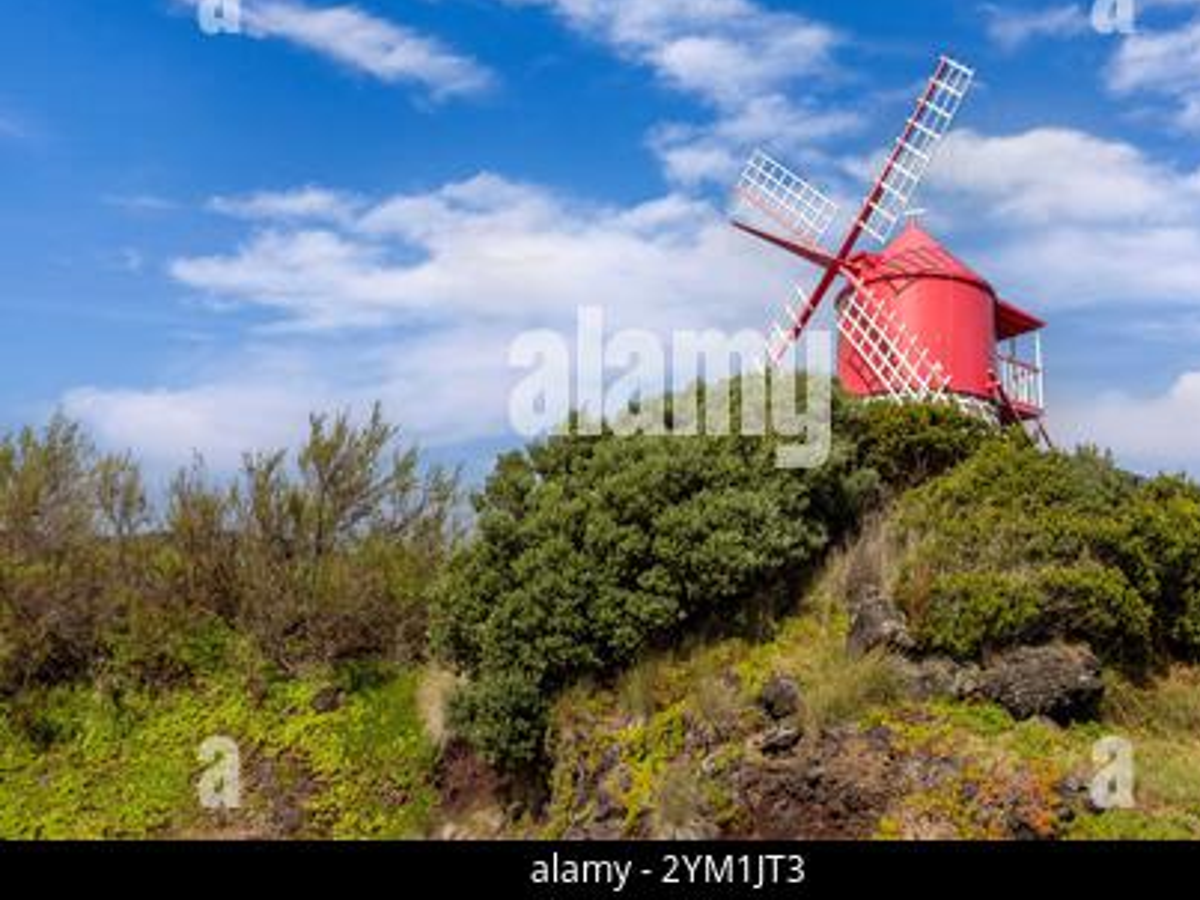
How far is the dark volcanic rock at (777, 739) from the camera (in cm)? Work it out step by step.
Edge pixels: (756, 745), (803, 733)
Actual size: about 39.8 cm
Apparent size = sqrt((803 - 756)^2 + (745 - 733)^2) = 49 px
Focal length: about 1190 px
Distance = focal length * actual size / apparent size = 1190 * 39.8 / 49 = 966.6 cm
